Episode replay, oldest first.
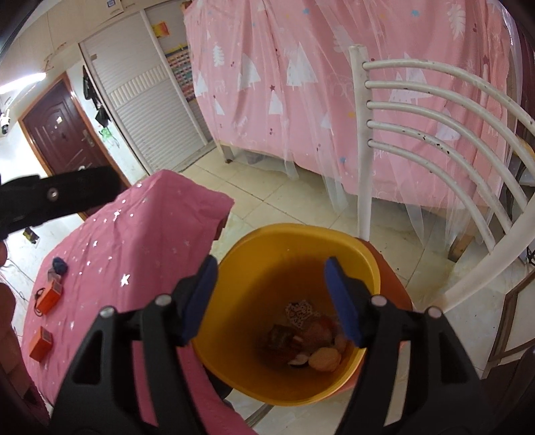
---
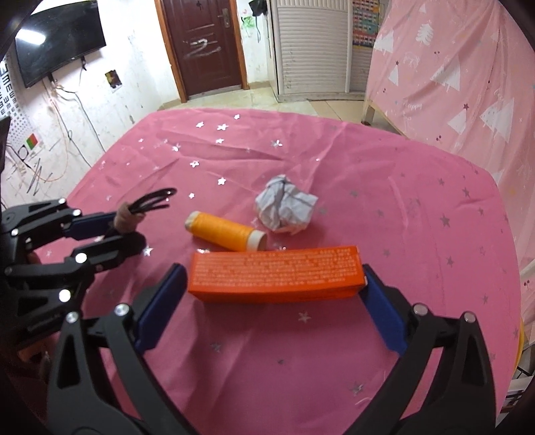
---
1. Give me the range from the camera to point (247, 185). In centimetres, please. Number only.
17.1
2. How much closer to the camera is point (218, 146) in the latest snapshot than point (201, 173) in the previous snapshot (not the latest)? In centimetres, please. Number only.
178.3
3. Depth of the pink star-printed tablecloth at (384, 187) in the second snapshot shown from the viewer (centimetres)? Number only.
15.8
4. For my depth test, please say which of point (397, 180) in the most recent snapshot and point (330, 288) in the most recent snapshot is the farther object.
point (397, 180) in the most recent snapshot
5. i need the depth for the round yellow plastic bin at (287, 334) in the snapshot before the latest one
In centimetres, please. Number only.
33.6
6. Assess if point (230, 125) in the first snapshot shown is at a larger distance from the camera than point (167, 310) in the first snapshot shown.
yes
